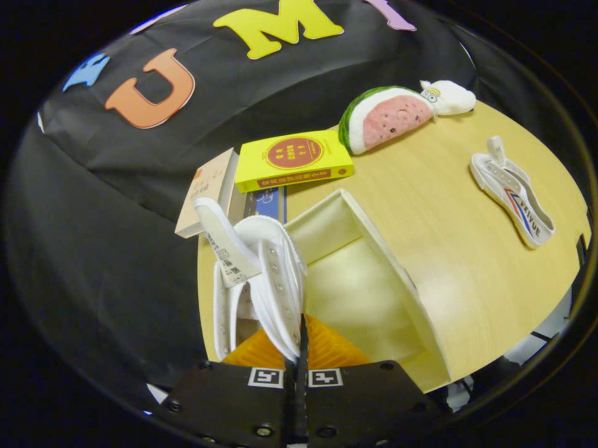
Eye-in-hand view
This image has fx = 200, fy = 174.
Q: What's the camera depth reading for the desk at pixel (459, 248)? Give it in cm. Roughly is fine. Write numbers in words.
A: Twenty-five centimetres.
Q: For this image, determine the depth of the spot at pixel (316, 267). Give it in cm. Roughly is fine. Write numbers in words.
A: Thirty-five centimetres.
Q: How far does the camera sit from the watermelon plush at pixel (387, 117)? Give it in cm. Roughly is fine. Write numbers in words.
A: Thirty-six centimetres.
Q: For my depth test, please say which of the table at pixel (446, 224) and the yellow book at pixel (294, 160) is the farther object.
A: The yellow book.
Q: Estimate depth: the spot at pixel (338, 269). Give it in cm. Roughly is fine. Write numbers in words.
A: Thirty-three centimetres.
Q: At what distance from the camera does the open storage box at pixel (362, 273) appear? Give it in cm. Roughly is fine. Write numbers in words.
A: Thirty-one centimetres.
Q: Camera-to-spot at pixel (288, 344) range? Give it in cm. Roughly is fine. Write numbers in words.
A: Nine centimetres.
Q: Is the spot at pixel (311, 91) farther from the camera than the spot at pixel (187, 257), or is it the other way around?
A: The spot at pixel (187, 257).
